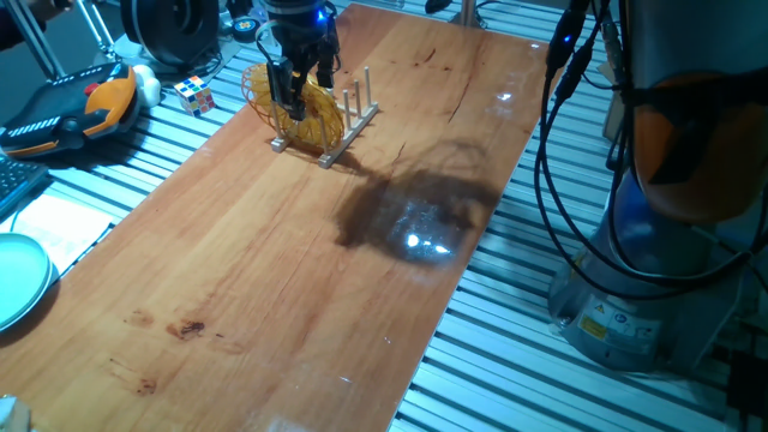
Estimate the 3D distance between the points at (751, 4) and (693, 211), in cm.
17.3
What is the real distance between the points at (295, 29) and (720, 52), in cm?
47.5
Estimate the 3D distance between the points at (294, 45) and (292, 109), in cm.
9.6
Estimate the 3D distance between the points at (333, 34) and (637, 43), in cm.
44.9
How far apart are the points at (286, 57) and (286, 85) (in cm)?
3.9
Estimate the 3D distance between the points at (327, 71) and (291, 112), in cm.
9.8
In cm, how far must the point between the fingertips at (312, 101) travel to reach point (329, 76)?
4.7
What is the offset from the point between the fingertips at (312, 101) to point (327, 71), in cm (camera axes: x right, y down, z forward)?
2.2, -4.6, 0.2
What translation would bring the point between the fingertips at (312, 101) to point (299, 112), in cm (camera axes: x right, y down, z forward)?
-1.3, 2.5, -4.4
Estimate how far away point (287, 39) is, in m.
0.716
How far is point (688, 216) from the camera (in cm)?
49.6
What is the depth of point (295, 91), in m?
0.761
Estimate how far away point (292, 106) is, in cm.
77.6
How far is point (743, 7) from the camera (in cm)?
42.1
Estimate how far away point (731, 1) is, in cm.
42.1
